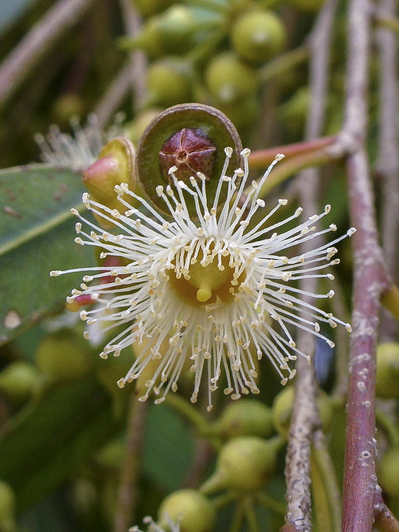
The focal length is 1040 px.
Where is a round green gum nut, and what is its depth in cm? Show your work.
Pixel: (186, 152)
Endpoints: (139, 181), (231, 123)
Size in pixels = √((231 - 139)² + (181 - 123)²) = 109 px
Real size ≈ 1.1 cm
Distance from the camera = focal length · real size / size in pixels = 1040 · 1.1 / 109 = 10.5 cm
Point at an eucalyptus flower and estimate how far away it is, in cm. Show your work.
Pixel: (205, 283)
Endpoints: (53, 272), (332, 291)
Size in pixels = √((332 - 53)² + (291 - 272)²) = 280 px
Real size ≈ 3.1 cm
Distance from the camera = focal length · real size / size in pixels = 1040 · 3.1 / 280 = 11.5 cm
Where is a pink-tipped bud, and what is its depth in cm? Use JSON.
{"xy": [111, 175], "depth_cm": 11.1}
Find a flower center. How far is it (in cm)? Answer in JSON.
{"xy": [207, 282], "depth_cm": 11.5}
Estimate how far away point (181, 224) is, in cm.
11.3
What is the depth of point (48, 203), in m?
0.130
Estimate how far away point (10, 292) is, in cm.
12.1
